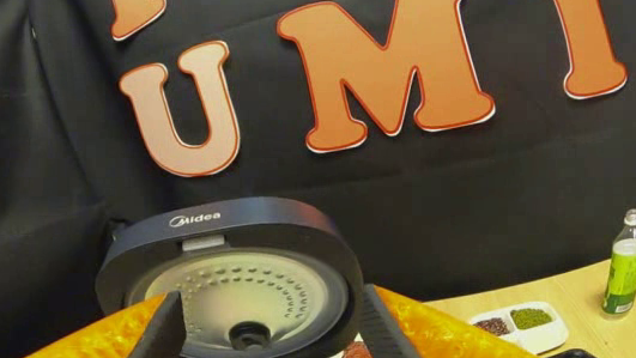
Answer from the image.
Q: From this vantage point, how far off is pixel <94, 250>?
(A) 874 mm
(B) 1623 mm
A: A
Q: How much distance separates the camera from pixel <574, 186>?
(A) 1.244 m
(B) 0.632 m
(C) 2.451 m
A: B
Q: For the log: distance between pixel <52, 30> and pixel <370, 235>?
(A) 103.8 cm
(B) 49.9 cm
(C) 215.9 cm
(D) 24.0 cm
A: A
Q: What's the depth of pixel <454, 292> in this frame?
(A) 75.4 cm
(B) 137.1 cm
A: A
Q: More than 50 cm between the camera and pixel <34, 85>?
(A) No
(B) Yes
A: B
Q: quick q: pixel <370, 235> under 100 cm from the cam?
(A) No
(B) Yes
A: B
